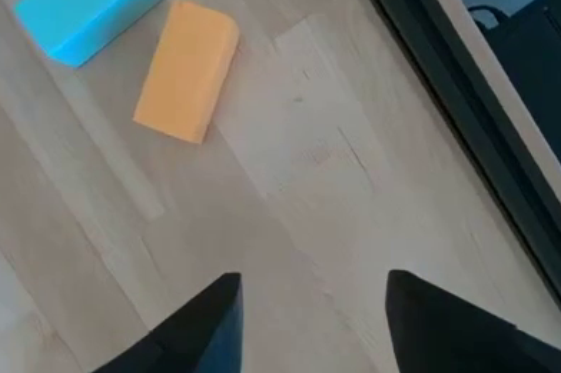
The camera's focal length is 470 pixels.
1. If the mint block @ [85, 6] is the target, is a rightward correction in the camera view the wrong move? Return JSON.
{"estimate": "yes"}
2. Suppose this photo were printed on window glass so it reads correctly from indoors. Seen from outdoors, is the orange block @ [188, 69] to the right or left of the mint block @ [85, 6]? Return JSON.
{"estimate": "left"}
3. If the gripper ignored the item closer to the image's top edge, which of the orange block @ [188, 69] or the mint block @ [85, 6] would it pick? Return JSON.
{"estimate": "the orange block"}
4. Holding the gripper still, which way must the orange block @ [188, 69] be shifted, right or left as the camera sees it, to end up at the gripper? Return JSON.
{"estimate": "right"}
